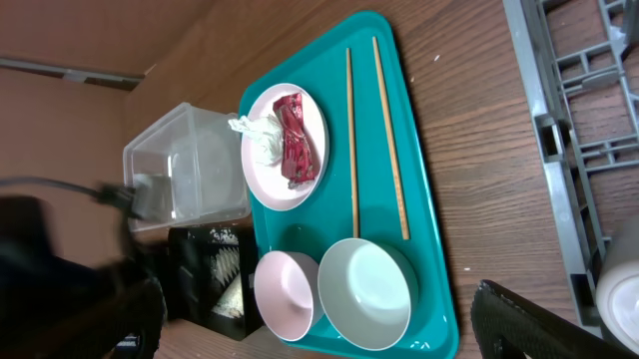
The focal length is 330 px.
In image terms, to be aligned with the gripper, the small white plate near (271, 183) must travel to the right.
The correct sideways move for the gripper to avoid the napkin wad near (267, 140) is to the right.
